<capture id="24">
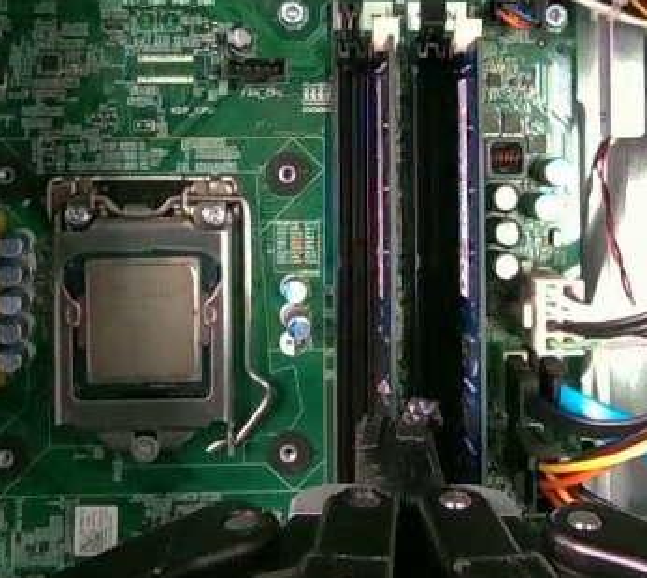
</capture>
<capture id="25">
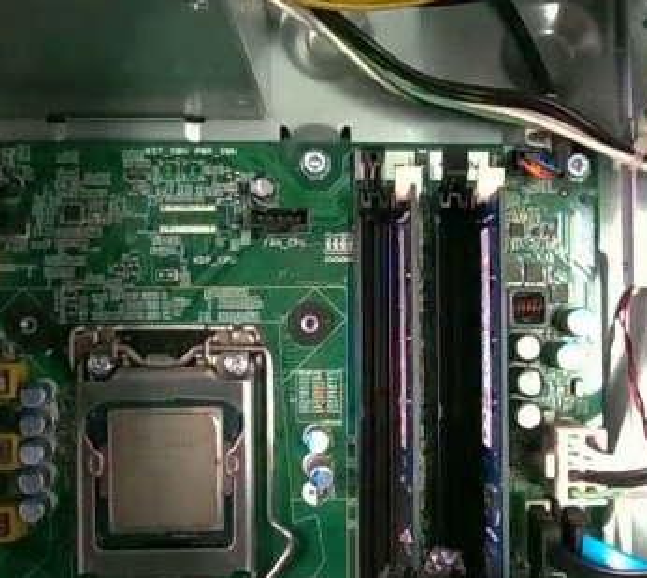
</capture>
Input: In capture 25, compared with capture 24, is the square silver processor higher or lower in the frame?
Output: Lower
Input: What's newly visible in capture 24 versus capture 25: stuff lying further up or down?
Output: Down
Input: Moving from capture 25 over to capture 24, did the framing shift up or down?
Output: Down
